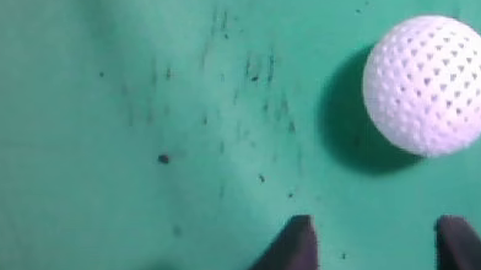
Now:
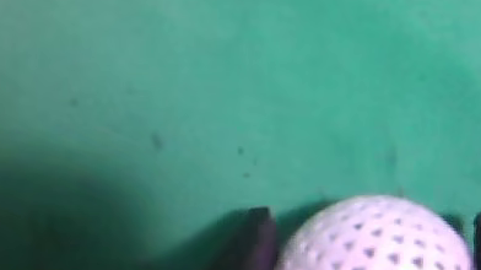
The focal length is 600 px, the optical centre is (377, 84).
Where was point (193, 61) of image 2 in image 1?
out of view
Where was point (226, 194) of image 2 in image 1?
[343, 21]
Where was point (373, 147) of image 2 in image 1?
[444, 8]
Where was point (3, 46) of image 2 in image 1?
out of view
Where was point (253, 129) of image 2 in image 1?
out of view
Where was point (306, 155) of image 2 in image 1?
[399, 4]
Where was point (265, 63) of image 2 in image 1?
out of view
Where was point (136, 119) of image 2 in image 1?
out of view
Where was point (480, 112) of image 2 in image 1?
out of view
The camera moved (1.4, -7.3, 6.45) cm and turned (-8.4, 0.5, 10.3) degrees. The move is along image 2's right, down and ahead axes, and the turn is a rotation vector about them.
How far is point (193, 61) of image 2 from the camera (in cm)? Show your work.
In image 1: out of view, so can't triangulate
Estimated depth ≈ 12.8 cm
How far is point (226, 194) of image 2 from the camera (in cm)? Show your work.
In image 1: (343, 21)
Lens distortion: small
Corrected for the turn = (343, 21) rotated by (8.4, -0.5, -10.3) degrees = (318, -62)
Parallax in y = -62 − 194 = -256 px
Pixels from centre = -62 − 84 = -146 px
Depth = (focal length × move down − pixels from centre × move ahead) ÷ parallax = (600 × (-7.3) − (-146) × 6.45) ÷ (-256) = (-4380 − (-941.7)) ÷ (-256) = -3438.3 ÷ (-256) = 13.4 cm
